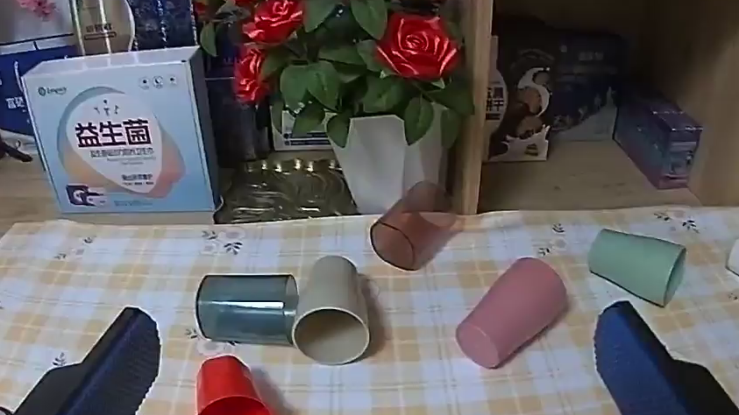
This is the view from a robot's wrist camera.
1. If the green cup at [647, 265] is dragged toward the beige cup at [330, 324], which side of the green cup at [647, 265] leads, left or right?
left
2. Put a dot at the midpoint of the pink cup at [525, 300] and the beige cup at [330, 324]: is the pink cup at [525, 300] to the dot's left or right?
right
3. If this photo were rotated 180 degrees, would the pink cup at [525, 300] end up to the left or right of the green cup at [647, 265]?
right
